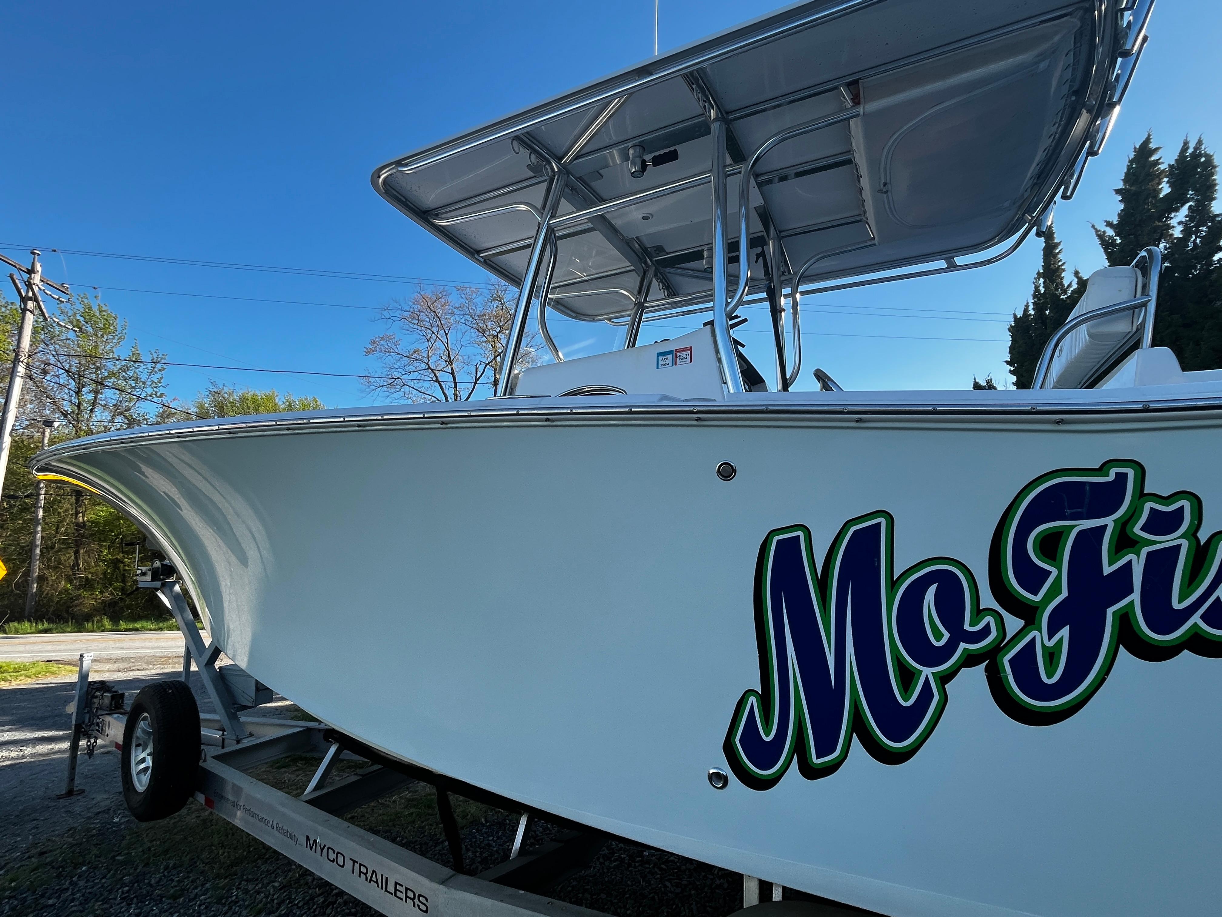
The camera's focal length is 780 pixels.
### I need to know which is nearer the camera, the trailer wheel at pixel (160,750) or the stainless steel tubing at pixel (721,265).
The stainless steel tubing, I think.

### The stainless steel tubing at pixel (721,265) and the trailer wheel at pixel (160,750): distance?
Approximately 3.75 meters.

### how long the trailer wheel at pixel (160,750) in real life
Around 0.75 meters, longest side.

### what is distance of the chrome grab rail at pixel (1117,308) to the camera
I'd say 3.25 meters.

